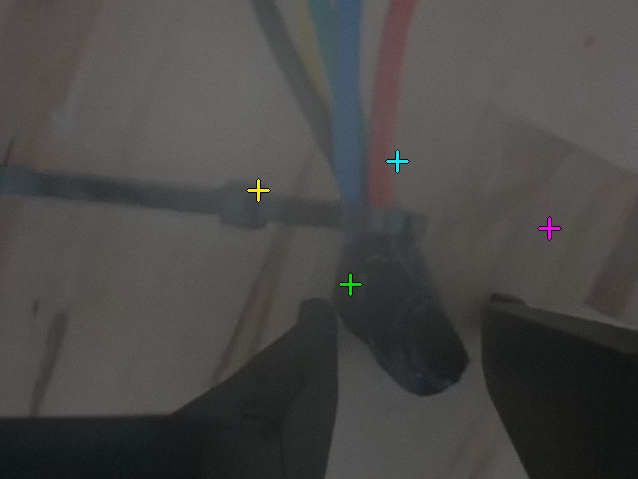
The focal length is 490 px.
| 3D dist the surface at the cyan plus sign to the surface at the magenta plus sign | 3.6 cm. |
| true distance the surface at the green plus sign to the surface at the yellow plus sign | 2.7 cm. |
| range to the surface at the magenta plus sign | 10.3 cm. |
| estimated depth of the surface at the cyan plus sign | 10.1 cm. |
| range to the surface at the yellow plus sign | 10.2 cm. |
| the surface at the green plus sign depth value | 10.1 cm. |
